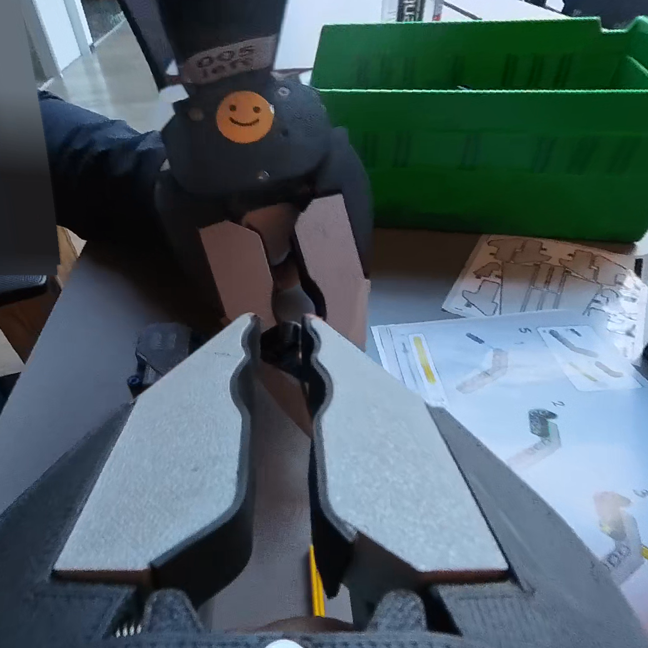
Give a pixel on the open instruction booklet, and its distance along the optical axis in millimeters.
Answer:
(558, 434), 217 millimeters

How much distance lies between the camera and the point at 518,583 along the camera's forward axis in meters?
0.06

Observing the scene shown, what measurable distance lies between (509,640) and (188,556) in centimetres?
4.4

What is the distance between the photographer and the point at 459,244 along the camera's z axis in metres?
0.36

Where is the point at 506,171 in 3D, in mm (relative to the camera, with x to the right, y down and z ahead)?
(123, -103, 334)

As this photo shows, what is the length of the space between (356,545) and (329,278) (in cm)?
14.0

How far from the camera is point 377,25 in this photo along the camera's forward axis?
0.46 meters

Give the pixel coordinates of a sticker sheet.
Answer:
[558,278]

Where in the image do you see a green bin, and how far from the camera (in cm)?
[529, 128], 31.1 cm

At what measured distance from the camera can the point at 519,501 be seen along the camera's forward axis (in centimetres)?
7.6

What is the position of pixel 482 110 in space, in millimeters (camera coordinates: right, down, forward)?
(97, -132, 306)

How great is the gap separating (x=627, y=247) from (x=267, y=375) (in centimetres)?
30.8

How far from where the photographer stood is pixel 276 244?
0.23m

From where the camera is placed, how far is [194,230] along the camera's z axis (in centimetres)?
19.6

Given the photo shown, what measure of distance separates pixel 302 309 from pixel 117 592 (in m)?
0.25

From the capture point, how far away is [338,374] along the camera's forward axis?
105 millimetres

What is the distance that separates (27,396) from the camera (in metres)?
0.24
